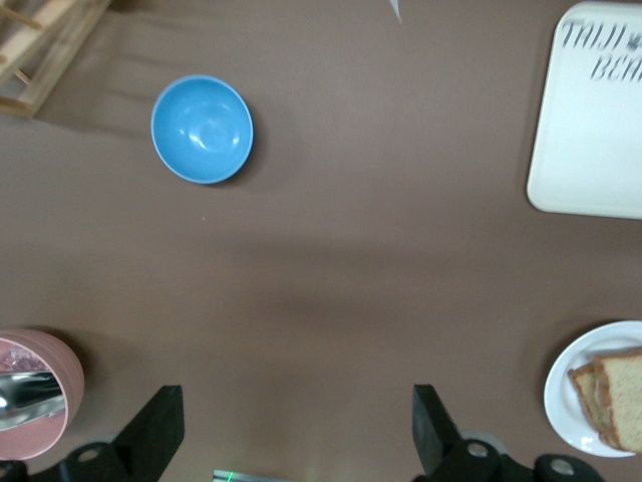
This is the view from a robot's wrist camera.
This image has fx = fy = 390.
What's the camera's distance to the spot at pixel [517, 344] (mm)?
about 595 mm

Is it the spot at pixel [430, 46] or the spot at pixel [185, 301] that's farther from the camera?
the spot at pixel [185, 301]

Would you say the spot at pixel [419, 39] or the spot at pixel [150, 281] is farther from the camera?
the spot at pixel [150, 281]

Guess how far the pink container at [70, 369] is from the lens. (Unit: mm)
about 587 mm

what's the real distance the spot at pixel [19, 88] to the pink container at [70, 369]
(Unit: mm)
about 414 mm

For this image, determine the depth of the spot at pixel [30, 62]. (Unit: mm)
about 533 mm

